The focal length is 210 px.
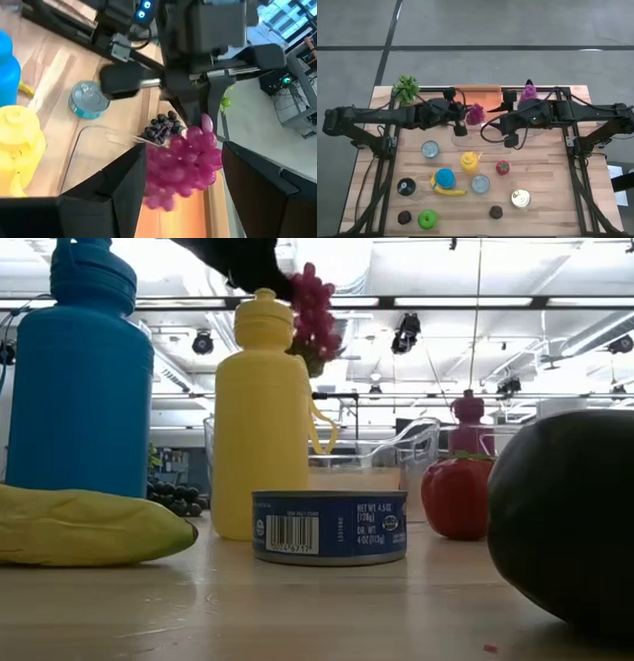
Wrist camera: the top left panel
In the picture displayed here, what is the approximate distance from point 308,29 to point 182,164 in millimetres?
4932

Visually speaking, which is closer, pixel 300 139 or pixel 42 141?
pixel 42 141

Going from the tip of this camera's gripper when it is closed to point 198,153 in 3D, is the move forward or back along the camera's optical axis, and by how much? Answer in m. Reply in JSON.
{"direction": "forward", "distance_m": 0.093}

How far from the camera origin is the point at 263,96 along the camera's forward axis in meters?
3.263

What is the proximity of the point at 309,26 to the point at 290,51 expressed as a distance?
0.902 meters

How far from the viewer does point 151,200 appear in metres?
0.203

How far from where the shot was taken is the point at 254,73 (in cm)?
24.2

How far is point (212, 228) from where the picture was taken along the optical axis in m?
0.498

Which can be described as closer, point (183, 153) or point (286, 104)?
point (183, 153)

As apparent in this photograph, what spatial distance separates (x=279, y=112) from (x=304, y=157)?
2.429 ft

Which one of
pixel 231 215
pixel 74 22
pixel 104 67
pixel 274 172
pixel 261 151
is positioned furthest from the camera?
pixel 261 151

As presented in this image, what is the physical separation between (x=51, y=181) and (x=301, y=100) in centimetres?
372.7

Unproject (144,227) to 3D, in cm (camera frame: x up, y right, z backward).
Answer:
(-21.8, -2.8, -43.3)

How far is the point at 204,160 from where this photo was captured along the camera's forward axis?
0.195 meters

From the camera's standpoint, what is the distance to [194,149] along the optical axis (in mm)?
202

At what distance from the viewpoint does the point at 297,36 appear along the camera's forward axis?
411.1 centimetres

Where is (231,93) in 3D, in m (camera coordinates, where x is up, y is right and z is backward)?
(0.328, 0.943, -2.724)

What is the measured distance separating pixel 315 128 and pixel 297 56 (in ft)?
3.975

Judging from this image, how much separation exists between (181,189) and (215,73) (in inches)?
4.49

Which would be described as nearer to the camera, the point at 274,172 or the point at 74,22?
the point at 274,172

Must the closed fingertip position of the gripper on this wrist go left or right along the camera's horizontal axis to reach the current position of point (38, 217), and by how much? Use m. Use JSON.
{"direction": "left", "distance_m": 0.036}

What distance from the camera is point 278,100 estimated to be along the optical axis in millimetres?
3351

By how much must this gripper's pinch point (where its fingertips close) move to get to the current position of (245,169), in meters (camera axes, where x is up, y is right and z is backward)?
(-0.001, 0.017, 0.029)

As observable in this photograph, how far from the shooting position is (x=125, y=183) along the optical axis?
2.71 inches

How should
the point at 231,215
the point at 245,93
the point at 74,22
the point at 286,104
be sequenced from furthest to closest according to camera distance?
the point at 286,104
the point at 245,93
the point at 231,215
the point at 74,22

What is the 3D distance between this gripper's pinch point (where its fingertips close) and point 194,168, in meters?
0.092

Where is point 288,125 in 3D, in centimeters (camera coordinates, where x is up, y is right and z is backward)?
(-10.4, 196.3, -313.7)
